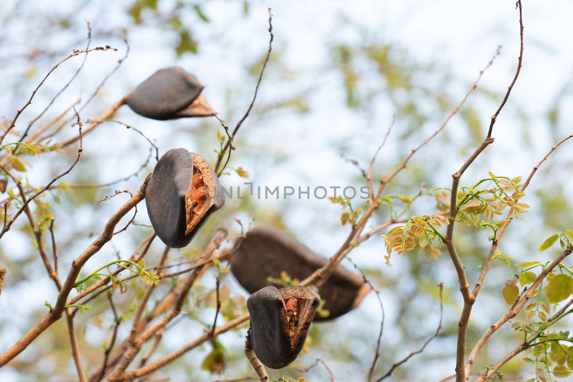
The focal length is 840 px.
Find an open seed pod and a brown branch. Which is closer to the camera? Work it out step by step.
Open seed pod: at (297, 265), depth ≈ 67.3 cm
Brown branch: at (248, 111), depth ≈ 58.2 cm
Comparison: 58.2 < 67.3
Closer: brown branch
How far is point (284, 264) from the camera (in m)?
0.676
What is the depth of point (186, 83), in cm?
63.4
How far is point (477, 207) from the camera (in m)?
0.491
